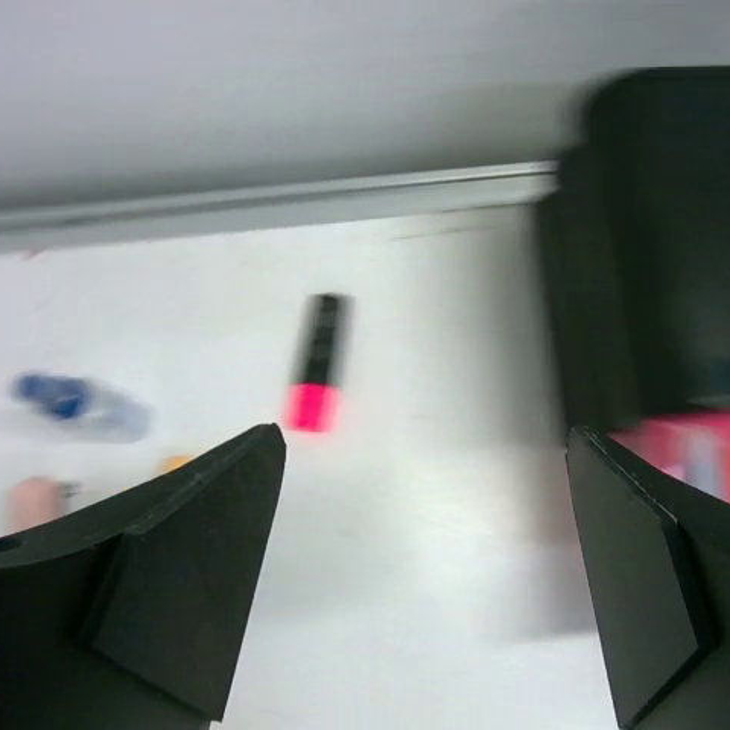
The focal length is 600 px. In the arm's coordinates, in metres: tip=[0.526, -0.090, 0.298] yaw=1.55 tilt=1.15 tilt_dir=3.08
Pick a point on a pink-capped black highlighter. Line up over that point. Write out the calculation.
Pink-capped black highlighter: at (312, 402)
Going straight down, the gripper lands at: (403, 502)
Error right in the picture ≈ -0.066 m
Error up in the picture ≈ 0.070 m
Picture right, in the arm's axes = (cos(yaw), sin(yaw)) = (cos(1.55), sin(1.55)) = (0.021, 1.000)
Picture up, in the arm's axes = (-sin(yaw), cos(yaw)) = (-1.000, 0.021)
Move = error right × picture right + error up × picture up = -0.066 × (0.021, 1.000) + 0.070 × (-1.000, 0.021) = (-0.071, -0.065) m
New position = tip + move = (0.526, -0.090) + (-0.071, -0.065) = (0.455, -0.155) m
Distance to move = √((-0.071)² + (-0.065)²) = 0.096 m
Lined up already (within 0.02 m)? 0.096 ≥ 0.02, so no
